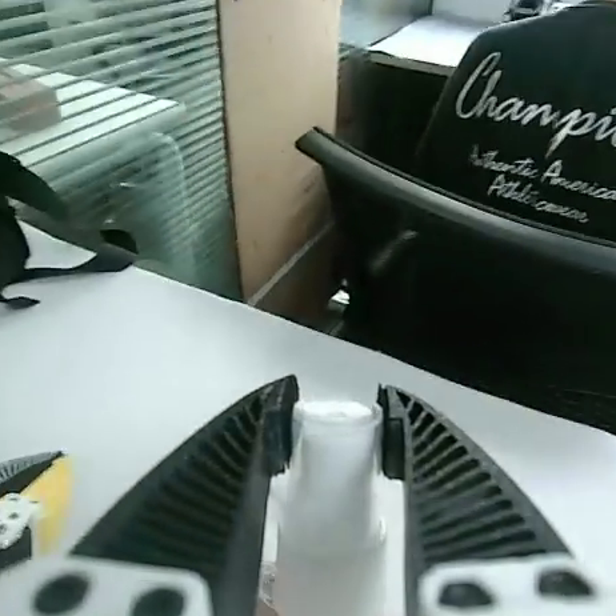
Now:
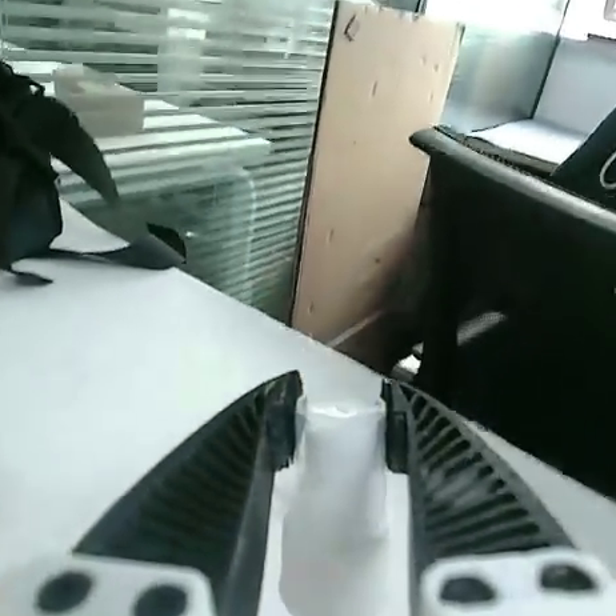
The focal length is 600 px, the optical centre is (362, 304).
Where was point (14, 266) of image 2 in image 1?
[3, 293]
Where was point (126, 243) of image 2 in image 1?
[87, 253]
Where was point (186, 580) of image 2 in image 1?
on the gripper
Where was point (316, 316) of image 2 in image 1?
[260, 252]
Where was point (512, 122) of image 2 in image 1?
[410, 23]
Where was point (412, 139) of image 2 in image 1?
[298, 145]
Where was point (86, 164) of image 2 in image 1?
[39, 200]
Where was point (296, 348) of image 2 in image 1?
[242, 319]
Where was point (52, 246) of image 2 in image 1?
[26, 266]
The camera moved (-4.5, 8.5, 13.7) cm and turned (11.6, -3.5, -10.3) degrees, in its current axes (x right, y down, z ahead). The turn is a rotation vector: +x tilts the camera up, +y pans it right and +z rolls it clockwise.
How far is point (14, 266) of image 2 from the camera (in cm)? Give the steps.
Match in image 1: (3, 293)
Lens distortion: small
With the camera's turn undone = (3, 293) rotated by (-11.6, 3.5, 10.3) degrees = (46, 354)
Shift in y = 354 − 266 = 88 px
Pixels from centre = 354 − 304 = 50 px
Depth = (focal length × move down − pixels from centre × move ahead) / shift = (600 × 8.5 − 50 × 13.7) / 88 = (5100 − 685) / 88 = 4415 / 88 = 50.2 cm
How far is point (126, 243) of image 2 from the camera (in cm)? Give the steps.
Match in image 1: (87, 253)
Lens distortion: small
With the camera's turn undone = (87, 253) rotated by (-11.6, 3.5, 10.3) degrees = (134, 330)
Shift in y = 330 − 243 = 87 px
Pixels from centre = 330 − 304 = 26 px
Depth = (focal length × move down − pixels from centre × move ahead) / shift = (600 × 8.5 − 26 × 13.7) / 87 = (5100 − 356.2) / 87 = 4743.8 / 87 = 54.5 cm
